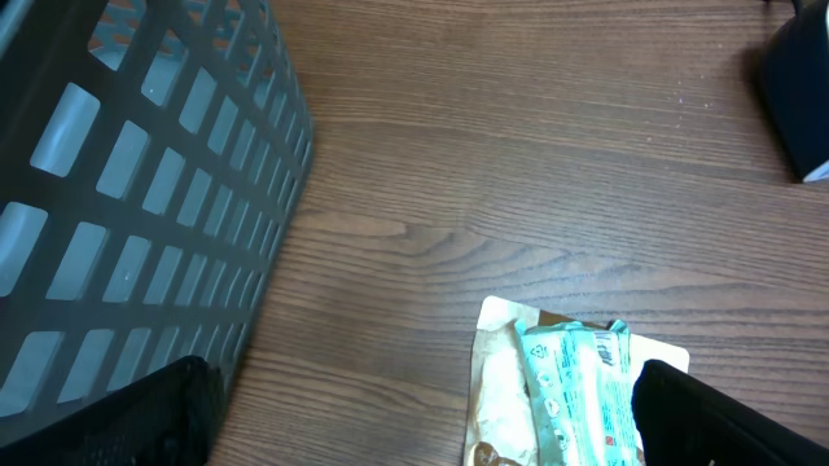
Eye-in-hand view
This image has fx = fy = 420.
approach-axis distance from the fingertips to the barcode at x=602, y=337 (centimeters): 16.1
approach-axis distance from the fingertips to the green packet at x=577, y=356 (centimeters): 14.8
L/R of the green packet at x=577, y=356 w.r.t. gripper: right
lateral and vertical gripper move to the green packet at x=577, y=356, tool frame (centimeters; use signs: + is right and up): (10.9, -12.8)
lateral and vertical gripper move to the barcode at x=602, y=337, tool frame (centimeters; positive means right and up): (13.1, -12.2)
